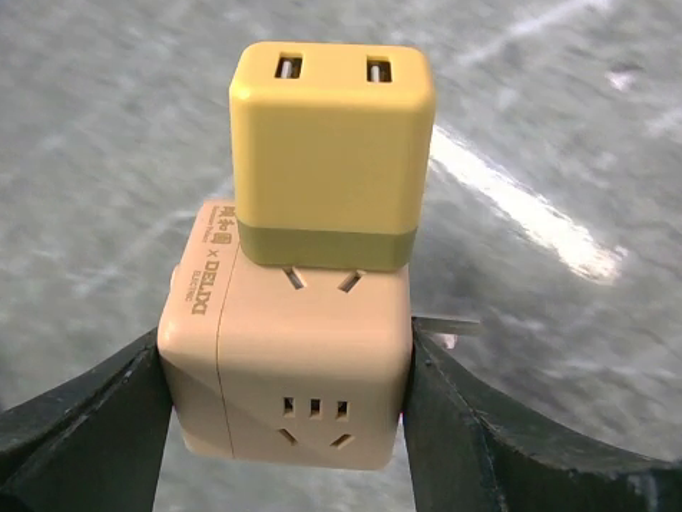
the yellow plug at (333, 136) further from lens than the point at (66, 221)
No.
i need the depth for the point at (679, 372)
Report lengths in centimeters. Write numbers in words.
Twenty-two centimetres.
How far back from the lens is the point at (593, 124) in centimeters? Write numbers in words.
Twenty-five centimetres.
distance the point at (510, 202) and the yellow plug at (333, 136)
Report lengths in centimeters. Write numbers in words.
Seventeen centimetres.
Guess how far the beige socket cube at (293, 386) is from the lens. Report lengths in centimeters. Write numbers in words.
Thirteen centimetres.
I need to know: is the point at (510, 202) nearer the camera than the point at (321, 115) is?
No.
